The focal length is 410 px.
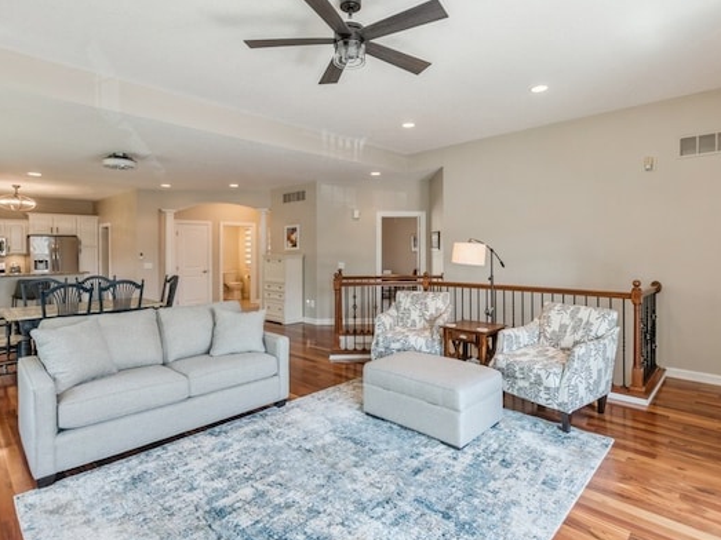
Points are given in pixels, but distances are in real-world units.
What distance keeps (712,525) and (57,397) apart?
12.5 feet

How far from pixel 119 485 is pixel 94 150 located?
4.47 metres

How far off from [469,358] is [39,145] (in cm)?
564

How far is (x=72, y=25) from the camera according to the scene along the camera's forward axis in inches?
116

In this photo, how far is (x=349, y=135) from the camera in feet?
18.5

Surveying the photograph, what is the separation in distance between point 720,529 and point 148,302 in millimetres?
5666

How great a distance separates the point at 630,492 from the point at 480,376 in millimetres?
1113

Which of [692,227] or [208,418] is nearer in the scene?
[208,418]

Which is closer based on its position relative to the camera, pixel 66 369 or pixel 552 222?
pixel 66 369

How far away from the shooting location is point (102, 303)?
483cm

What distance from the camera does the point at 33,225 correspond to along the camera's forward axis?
30.5 ft

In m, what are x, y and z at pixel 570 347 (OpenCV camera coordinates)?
(1.93, 0.72, 3.75)

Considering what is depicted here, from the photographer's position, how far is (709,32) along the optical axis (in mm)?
2992

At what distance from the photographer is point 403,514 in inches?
86.6

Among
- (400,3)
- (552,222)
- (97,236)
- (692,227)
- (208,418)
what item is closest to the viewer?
(400,3)

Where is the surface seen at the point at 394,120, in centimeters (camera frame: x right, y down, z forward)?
(42, -182, 501)

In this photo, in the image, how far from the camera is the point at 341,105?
4.49 metres

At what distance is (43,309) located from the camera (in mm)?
4010

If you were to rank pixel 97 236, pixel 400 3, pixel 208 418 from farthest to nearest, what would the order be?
pixel 97 236 > pixel 208 418 > pixel 400 3

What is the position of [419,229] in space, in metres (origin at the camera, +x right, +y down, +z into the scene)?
(1.12, -0.77, 7.76)

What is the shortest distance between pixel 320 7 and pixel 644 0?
213 centimetres

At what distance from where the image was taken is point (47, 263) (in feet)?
31.0

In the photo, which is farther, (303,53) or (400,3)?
(303,53)
